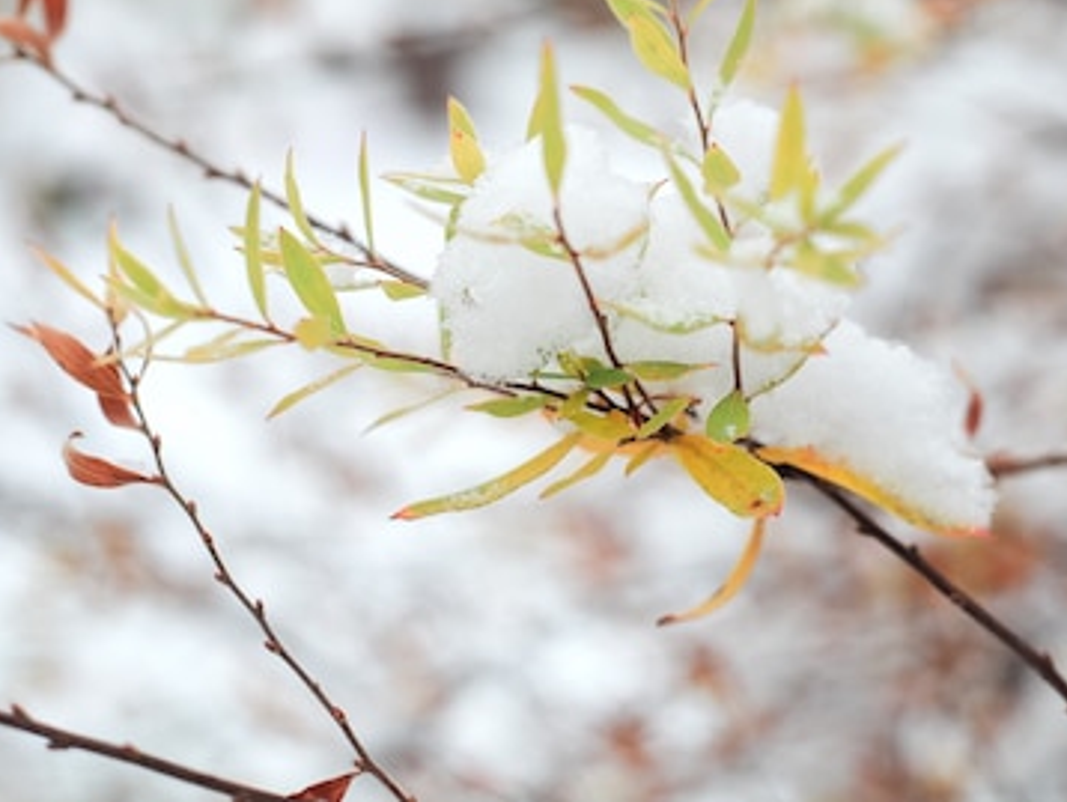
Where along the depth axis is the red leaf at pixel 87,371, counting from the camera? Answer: 33.9 cm.
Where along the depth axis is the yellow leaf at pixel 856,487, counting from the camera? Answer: 34.3 cm.
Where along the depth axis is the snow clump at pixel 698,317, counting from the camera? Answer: 30.2 cm.
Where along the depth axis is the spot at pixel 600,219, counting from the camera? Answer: 31.1 cm.
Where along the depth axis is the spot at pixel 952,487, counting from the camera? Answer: 35.1 cm.
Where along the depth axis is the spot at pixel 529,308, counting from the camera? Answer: 31.8 cm.
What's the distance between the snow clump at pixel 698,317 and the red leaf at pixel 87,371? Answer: 11.5 cm.
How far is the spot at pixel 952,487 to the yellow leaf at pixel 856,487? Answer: 2.0 cm.
